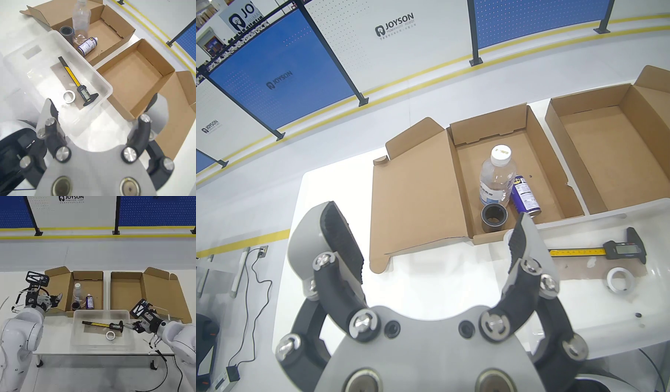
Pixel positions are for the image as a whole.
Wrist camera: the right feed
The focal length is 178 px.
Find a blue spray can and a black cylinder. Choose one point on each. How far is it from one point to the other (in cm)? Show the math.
Blue spray can: at (525, 194), depth: about 37.4 cm
Black cylinder: at (495, 217), depth: about 36.9 cm
Gap in the image plane: about 8.2 cm
Depth gap = 37.4 - 36.9 = 0.5 cm
Distance = sqrt(gap in the image plane^2 + depth gap^2) = sqrt(8.2^2 + 0.5^2) = 8.2 cm
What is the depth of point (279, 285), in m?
1.448
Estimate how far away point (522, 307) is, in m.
0.069
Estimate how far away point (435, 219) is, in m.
0.402
